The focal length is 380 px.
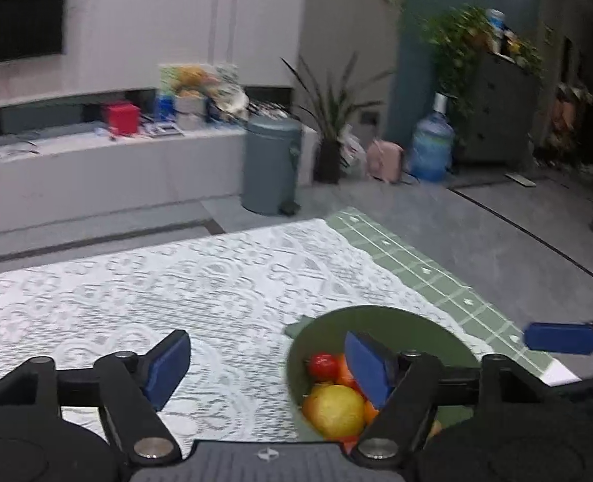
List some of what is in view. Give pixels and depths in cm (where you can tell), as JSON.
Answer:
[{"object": "green bowl", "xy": [394, 328], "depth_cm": 39.7}, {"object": "red tomato", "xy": [323, 366], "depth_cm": 35.6}, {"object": "lace cloth", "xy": [60, 303]}, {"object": "yellow fruit", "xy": [334, 407], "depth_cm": 30.0}]

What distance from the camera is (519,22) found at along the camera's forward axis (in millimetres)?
2783

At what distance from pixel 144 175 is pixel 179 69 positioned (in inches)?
21.19

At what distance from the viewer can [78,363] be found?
35.9 centimetres

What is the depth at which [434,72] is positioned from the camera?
2452 millimetres

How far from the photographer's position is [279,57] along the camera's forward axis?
1.868 metres

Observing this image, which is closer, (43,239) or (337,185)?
(43,239)

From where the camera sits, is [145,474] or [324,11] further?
[324,11]

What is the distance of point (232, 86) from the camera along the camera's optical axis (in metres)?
1.752

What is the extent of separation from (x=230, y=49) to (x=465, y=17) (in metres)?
1.729

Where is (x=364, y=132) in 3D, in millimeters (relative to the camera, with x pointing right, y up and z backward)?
(451, 714, -2424)

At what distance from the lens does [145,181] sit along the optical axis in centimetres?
154.3

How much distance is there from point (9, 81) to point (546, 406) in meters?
1.855

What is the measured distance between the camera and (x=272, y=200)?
1676 mm

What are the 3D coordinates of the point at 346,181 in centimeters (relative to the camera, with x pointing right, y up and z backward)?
(29.4, 34.6, -219.8)

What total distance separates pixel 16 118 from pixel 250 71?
1184mm

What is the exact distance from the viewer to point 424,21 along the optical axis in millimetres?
2204

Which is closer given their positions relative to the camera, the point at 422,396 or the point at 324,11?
the point at 422,396
